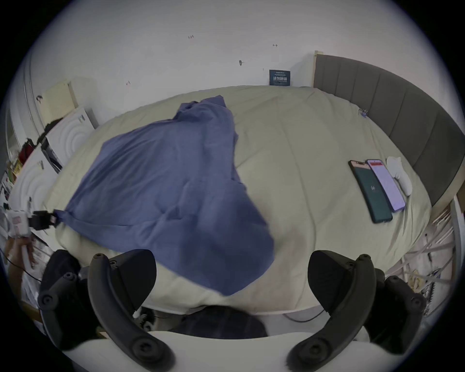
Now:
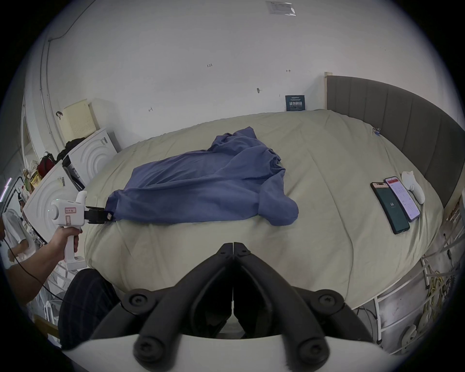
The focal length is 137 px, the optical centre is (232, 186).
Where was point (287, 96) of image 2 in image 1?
[271, 71]
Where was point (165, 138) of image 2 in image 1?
[139, 111]
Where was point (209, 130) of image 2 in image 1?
[183, 101]
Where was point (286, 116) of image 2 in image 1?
[266, 89]
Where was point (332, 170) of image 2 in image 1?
[303, 141]
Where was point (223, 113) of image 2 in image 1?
[202, 85]
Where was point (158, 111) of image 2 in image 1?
[135, 83]
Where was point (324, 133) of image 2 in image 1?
[303, 107]
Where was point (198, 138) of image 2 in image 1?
[169, 108]
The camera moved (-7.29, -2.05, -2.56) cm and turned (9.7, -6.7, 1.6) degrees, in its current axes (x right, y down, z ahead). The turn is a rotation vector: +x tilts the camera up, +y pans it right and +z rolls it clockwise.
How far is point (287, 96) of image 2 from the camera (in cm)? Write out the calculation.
In image 1: (271, 71)
Lens distortion: too large to triangulate
Estimated depth ≈ 92.9 cm
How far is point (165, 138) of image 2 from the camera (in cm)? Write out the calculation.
In image 1: (139, 111)
Lens distortion: too large to triangulate
Estimated depth ≈ 91.2 cm
